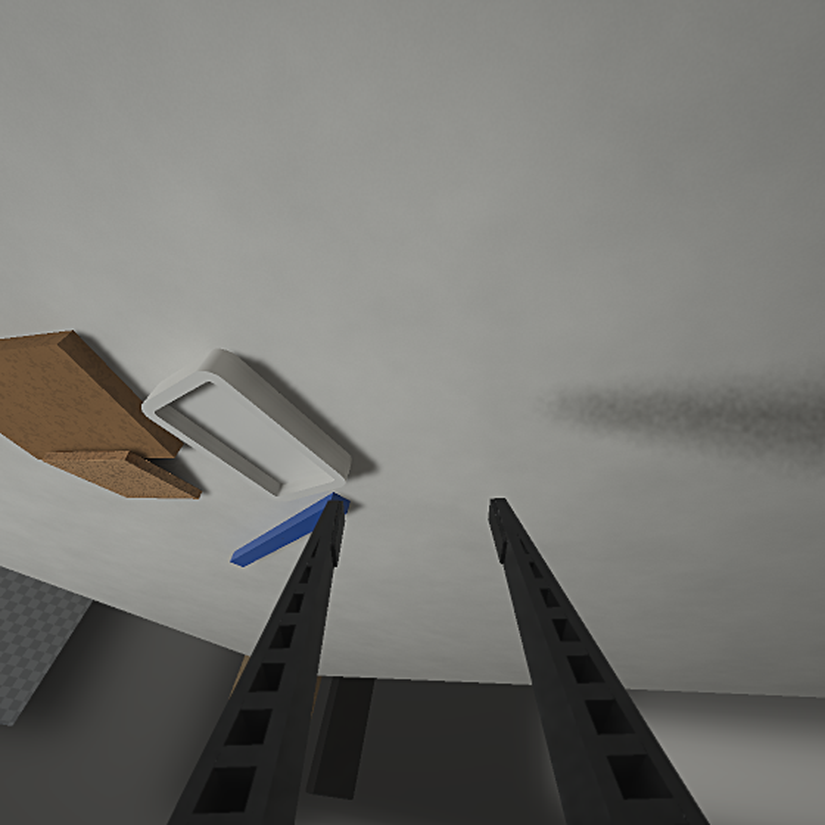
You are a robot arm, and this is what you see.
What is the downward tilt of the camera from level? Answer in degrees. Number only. 42
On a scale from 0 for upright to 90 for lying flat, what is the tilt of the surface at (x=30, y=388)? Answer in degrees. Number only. 90
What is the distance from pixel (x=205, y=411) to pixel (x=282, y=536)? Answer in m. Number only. 0.155
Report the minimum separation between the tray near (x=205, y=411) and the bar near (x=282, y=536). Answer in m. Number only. 0.023
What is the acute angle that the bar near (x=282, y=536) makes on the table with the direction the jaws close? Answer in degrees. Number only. 50
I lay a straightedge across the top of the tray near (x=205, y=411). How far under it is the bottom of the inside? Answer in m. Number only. 0.010
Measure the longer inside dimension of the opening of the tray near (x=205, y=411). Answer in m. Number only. 0.096
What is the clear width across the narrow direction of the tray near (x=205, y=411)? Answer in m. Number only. 0.058
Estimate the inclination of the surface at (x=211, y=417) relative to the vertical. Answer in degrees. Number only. 90
